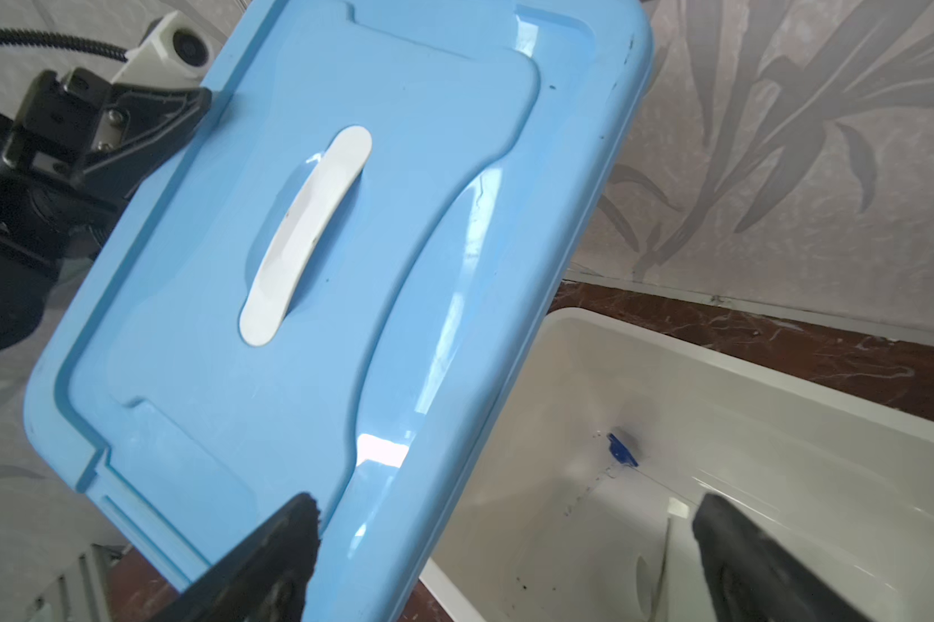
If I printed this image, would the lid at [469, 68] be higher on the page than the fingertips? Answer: Yes
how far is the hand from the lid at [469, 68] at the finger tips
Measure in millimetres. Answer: Approximately 178 millimetres
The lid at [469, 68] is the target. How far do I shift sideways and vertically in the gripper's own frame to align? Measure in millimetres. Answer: Left: 13 millimetres, then up: 96 millimetres
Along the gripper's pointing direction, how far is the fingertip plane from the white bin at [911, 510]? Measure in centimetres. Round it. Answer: Approximately 9 centimetres
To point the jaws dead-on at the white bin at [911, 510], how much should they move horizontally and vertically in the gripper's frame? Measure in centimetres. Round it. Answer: Right: 27 centimetres, then down: 14 centimetres
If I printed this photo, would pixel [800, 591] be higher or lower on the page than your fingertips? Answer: Lower
